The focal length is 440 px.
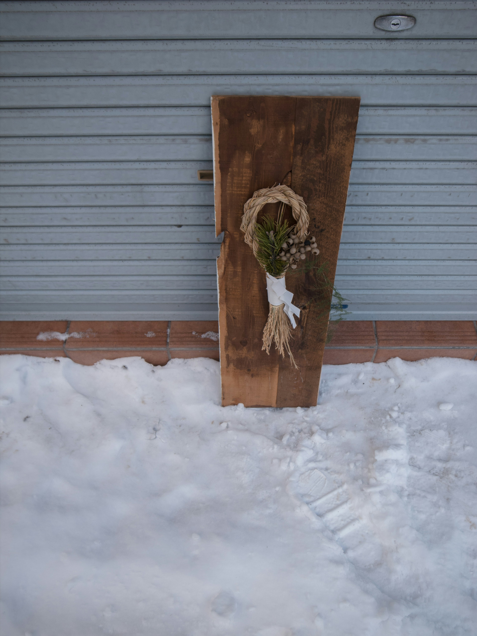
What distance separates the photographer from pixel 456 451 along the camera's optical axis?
9.46 ft

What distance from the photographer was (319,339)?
2.78 meters

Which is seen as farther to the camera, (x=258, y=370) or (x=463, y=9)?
(x=258, y=370)

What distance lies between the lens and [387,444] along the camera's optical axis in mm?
2840

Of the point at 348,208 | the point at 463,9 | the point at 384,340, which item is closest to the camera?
the point at 463,9

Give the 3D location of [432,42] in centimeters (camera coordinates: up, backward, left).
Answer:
(133, -212, -94)

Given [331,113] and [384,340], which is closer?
[331,113]

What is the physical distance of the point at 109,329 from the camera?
130 inches

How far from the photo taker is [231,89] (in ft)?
7.36

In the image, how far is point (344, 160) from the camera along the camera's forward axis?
220cm

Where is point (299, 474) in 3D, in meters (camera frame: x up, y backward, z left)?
(-0.98, -2.73, -0.38)

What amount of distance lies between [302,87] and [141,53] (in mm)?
820

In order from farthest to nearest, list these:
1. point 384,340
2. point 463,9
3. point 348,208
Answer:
point 384,340, point 348,208, point 463,9

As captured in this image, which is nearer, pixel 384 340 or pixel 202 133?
pixel 202 133

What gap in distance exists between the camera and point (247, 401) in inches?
121

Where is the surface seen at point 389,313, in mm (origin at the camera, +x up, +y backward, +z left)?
(30, -3283, -1130)

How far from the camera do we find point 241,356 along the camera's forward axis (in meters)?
2.86

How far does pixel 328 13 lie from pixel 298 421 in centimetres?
233

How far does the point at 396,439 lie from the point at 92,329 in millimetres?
2280

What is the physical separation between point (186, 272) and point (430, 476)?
207cm

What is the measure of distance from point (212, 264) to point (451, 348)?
6.10ft

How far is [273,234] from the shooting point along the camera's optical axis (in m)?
2.20

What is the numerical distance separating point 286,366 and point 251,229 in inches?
41.8
